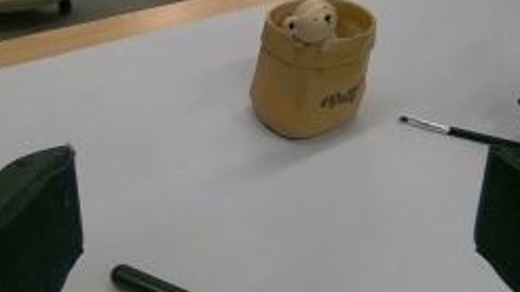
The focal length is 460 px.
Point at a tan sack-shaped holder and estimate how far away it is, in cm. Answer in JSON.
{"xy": [307, 92], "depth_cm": 30.6}
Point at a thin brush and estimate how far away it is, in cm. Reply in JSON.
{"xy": [447, 130], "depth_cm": 34.4}
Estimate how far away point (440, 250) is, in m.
0.260
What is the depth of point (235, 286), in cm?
24.1
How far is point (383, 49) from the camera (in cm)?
44.2
